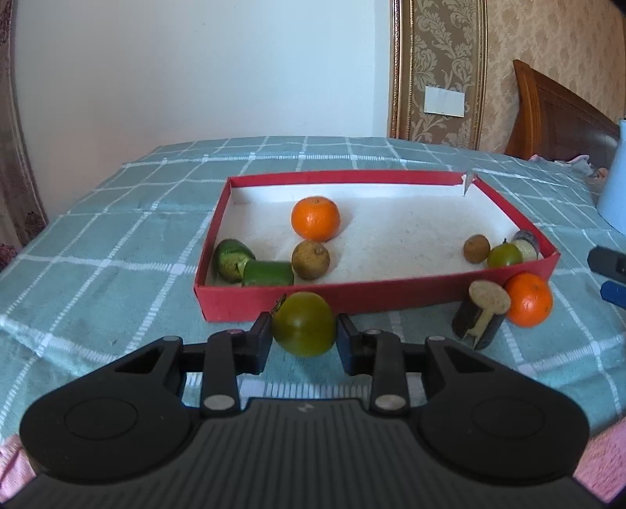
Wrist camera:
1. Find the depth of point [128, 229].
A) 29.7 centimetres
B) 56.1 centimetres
A)
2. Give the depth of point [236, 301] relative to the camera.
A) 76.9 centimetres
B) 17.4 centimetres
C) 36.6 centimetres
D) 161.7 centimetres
B)
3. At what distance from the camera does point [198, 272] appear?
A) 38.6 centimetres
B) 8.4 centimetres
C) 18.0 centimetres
C)
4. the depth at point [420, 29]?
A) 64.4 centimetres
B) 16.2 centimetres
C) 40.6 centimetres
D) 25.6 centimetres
A)
